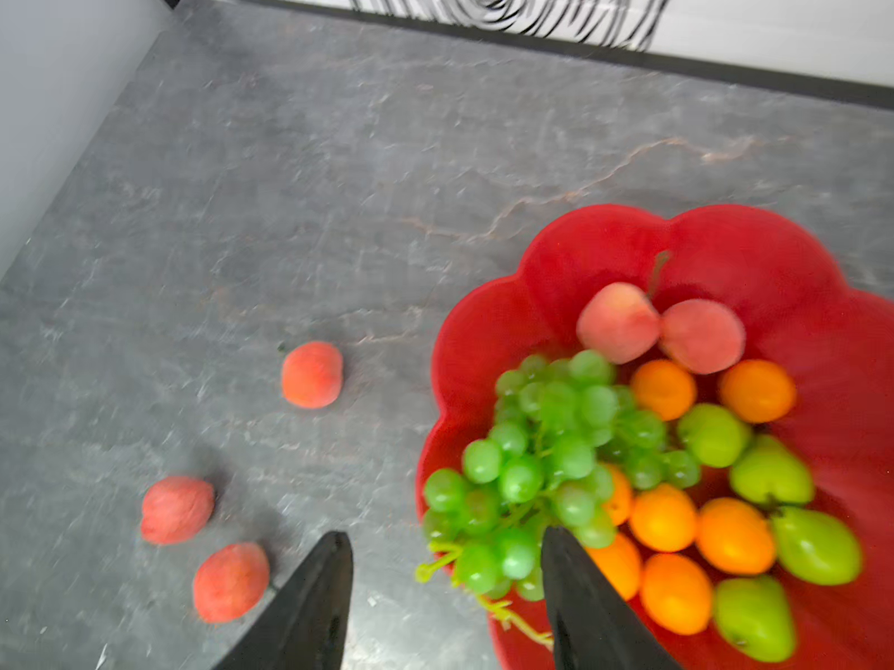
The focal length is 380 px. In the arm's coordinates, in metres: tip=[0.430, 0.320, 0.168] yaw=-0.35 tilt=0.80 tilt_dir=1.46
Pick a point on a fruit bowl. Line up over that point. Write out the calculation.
Fruit bowl: pixel (886, 431)
Going straight down, the gripper lands at: (485, 505)
Gap right in the picture ≈ 0.188 m
Gap up in the picture ≈ 0.030 m
Picture right, in the arm's axes = (cos(yaw), sin(yaw)) = (cos(-0.35), sin(-0.35)) = (0.939, -0.343)
Picture up, in the arm's axes = (-sin(yaw), cos(yaw)) = (0.343, 0.939)
Move = gap right × picture right + gap up × picture up = 0.188 × (0.939, -0.343) + 0.030 × (0.343, 0.939) = (0.187, -0.036) m
New position = tip + move = (0.430, 0.320) + (0.187, -0.036) = (0.617, 0.284) m
Length of the move = √(0.187² + (-0.036)²) = 0.190 m
Lined up before moving (within 0.02 m)? 0.190 ≥ 0.02, so no
